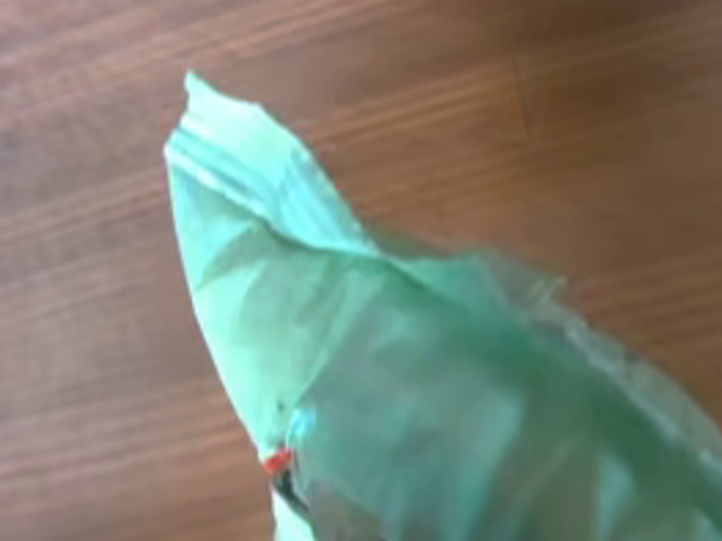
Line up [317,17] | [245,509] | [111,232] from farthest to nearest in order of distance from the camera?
[245,509]
[111,232]
[317,17]

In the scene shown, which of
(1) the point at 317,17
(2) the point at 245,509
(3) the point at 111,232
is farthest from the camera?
(2) the point at 245,509

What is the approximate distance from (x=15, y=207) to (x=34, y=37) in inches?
1.28

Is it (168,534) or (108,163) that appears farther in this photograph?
(168,534)

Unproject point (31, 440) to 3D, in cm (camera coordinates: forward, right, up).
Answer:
(20.0, -6.8, -3.6)

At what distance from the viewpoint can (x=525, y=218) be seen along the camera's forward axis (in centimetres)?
16.3

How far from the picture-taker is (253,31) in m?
0.146

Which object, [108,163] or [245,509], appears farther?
[245,509]

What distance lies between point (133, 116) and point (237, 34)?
2.3 cm

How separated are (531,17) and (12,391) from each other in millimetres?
127

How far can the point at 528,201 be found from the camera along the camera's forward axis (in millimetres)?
161

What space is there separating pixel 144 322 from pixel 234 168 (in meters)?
0.040

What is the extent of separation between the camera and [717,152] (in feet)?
0.503

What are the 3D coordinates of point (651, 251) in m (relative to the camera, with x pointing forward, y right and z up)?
(0.166, 0.056, 0.004)

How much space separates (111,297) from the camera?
0.177 metres

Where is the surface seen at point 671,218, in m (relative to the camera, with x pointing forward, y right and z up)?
(0.162, 0.059, 0.010)

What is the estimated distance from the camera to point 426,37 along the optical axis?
0.145 meters

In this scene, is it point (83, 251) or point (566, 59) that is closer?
point (566, 59)

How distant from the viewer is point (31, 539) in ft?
0.716

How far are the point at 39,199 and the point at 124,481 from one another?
0.072 meters

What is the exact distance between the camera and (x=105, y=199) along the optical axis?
16.5 cm

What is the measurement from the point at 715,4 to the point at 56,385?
14.5 centimetres

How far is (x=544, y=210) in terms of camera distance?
16.2 cm
